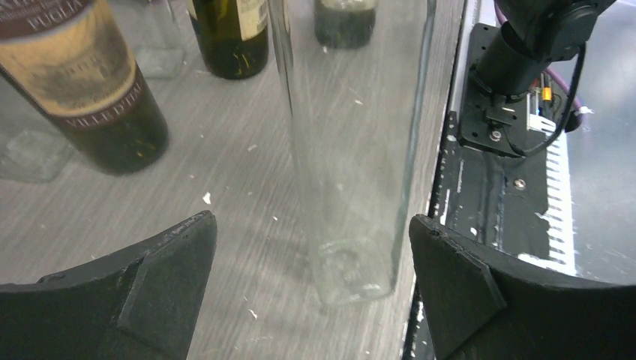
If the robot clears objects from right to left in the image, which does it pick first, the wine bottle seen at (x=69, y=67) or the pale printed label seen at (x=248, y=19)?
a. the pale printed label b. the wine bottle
a. the pale printed label
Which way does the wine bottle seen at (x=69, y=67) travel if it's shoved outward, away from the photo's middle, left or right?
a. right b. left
b. left
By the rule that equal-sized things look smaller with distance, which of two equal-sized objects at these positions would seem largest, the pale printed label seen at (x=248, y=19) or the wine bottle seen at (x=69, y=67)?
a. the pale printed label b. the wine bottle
b. the wine bottle
